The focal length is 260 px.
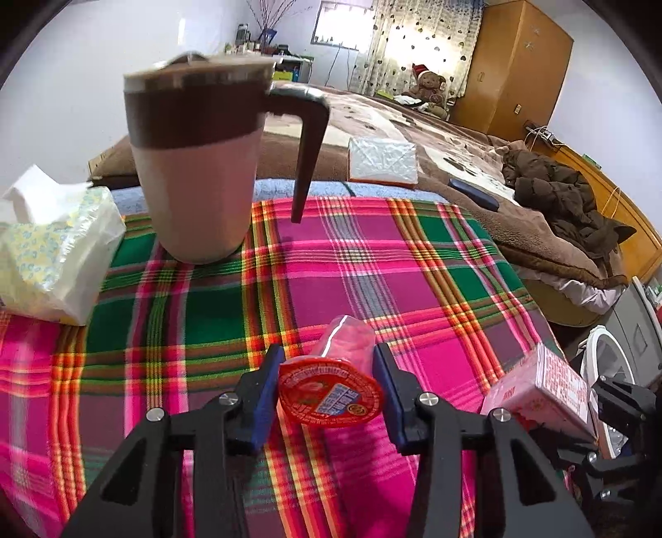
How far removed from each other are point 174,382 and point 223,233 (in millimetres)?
95

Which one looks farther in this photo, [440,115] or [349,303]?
[440,115]

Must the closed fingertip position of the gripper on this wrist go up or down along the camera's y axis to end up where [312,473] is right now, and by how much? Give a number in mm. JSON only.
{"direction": "down", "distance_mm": 52}

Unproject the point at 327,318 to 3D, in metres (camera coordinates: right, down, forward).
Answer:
(0.000, 0.019, 0.154)

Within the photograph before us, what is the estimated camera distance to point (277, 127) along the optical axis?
0.522m

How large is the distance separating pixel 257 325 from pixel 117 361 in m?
0.091

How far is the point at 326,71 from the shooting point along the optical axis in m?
1.724

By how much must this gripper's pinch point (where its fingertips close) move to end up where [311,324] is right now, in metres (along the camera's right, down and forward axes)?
(-0.009, -0.012, 0.018)

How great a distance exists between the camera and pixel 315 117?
4.51 inches

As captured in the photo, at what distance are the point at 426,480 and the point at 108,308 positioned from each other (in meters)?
0.188

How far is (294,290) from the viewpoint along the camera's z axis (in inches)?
6.35

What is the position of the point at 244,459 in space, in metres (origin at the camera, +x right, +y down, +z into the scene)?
(-0.039, 0.081, 0.094)

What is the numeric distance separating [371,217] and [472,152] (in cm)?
111.1

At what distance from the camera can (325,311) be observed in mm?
156

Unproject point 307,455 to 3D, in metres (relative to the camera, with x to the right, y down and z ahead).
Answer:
(-0.009, 0.080, 0.101)

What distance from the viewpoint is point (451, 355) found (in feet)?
0.499

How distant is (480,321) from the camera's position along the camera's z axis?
0.177 meters

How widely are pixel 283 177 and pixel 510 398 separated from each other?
398 mm

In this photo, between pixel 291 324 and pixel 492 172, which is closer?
pixel 291 324

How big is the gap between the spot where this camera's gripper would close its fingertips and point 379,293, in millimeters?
64

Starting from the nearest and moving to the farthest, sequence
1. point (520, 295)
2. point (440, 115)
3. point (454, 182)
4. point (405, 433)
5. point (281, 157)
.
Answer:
point (405, 433)
point (520, 295)
point (281, 157)
point (454, 182)
point (440, 115)

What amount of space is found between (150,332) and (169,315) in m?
0.016

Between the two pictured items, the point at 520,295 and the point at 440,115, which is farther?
the point at 440,115

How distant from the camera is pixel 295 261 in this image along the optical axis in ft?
0.581

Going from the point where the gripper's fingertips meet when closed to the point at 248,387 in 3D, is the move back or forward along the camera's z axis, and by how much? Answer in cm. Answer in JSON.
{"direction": "back", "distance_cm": 4.7}

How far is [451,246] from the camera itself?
23.4cm

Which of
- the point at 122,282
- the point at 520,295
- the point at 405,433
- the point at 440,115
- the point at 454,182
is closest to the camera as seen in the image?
the point at 405,433
